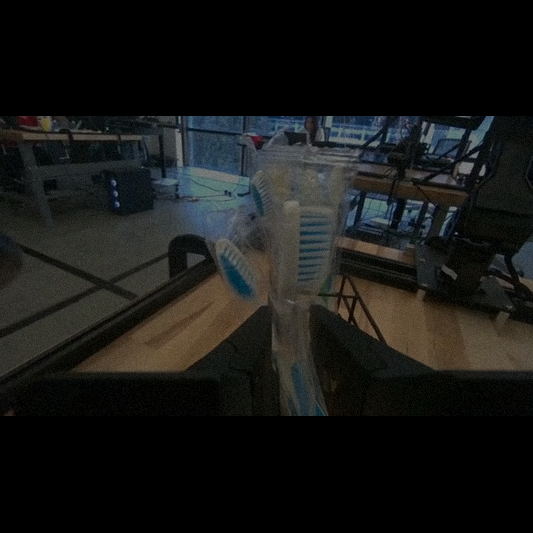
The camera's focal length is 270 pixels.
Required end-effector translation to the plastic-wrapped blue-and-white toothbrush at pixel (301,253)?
0.002 metres to the right, 0.027 metres up, 0.003 metres back
